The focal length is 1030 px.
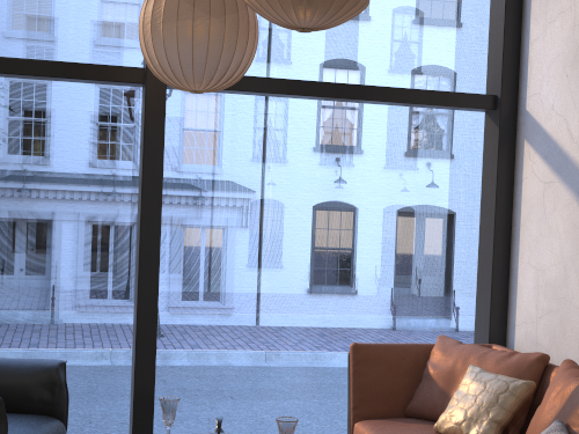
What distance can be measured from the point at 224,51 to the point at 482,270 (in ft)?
7.20

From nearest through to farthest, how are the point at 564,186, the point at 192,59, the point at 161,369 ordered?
the point at 192,59
the point at 564,186
the point at 161,369

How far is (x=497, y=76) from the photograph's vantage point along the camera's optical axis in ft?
17.6

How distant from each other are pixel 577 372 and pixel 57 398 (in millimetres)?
2274

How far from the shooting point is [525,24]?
17.3 feet

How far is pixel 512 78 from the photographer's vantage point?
5.31m

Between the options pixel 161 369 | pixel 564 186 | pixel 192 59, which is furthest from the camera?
pixel 161 369

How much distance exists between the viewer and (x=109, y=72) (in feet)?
16.2

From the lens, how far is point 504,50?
209 inches

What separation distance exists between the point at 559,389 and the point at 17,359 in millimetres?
2410

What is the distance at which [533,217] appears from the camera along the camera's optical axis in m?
5.09

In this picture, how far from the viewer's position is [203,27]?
3859 mm

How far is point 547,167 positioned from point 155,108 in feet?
6.27

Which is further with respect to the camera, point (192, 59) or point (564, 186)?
point (564, 186)

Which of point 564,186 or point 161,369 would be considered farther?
point 161,369

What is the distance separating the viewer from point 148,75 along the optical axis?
4.92 meters

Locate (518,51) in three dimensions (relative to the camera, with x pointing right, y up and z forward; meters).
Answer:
(1.19, 0.87, 5.32)

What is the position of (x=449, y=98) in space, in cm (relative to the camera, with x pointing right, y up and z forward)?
(83, 61, 530)

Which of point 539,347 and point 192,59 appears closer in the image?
point 192,59

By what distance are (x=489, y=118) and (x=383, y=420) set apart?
1.71m

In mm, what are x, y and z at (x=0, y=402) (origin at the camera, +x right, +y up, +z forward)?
(-1070, -689, 3879)

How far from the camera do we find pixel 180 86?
4024 millimetres

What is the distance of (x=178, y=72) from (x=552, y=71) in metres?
1.98
